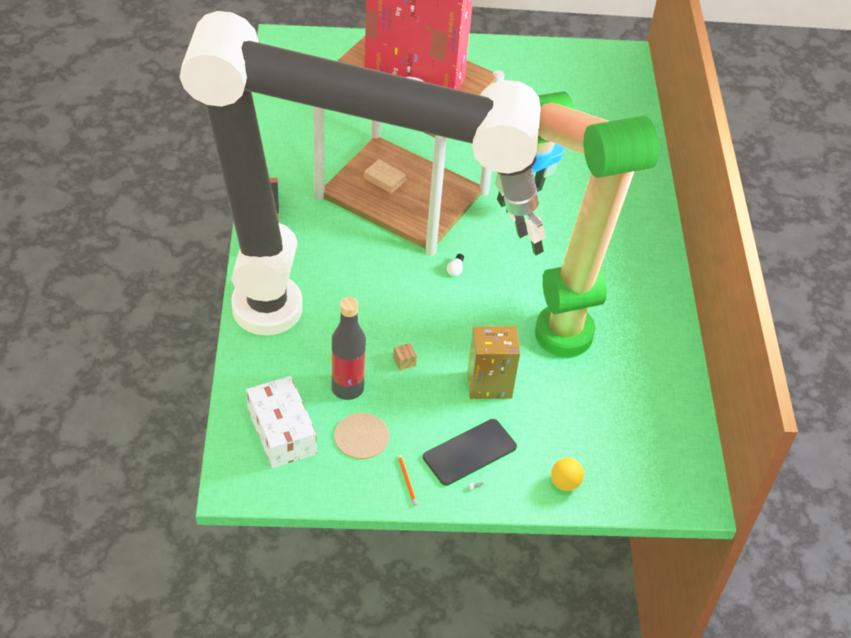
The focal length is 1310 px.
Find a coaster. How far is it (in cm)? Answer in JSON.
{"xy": [362, 436], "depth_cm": 231.2}
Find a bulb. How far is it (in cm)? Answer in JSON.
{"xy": [455, 265], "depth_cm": 255.5}
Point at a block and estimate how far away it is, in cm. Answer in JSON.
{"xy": [405, 356], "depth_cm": 239.7}
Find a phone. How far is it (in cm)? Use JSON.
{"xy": [469, 451], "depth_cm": 229.9}
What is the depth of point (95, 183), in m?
3.77
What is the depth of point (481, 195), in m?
2.73
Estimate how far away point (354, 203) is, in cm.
266.8
